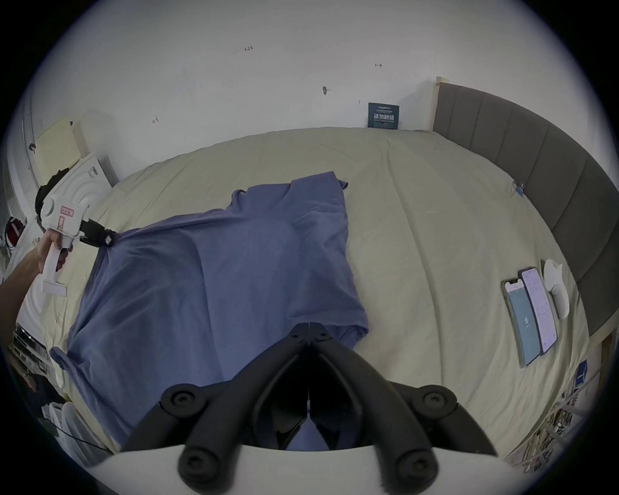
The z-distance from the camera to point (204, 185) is 40.5cm.
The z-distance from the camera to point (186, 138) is 75.8cm.
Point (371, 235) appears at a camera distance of 25.4cm.
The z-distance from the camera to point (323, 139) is 55.5cm.
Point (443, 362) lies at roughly 13.7cm from the camera.
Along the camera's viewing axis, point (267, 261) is 22.6cm out.
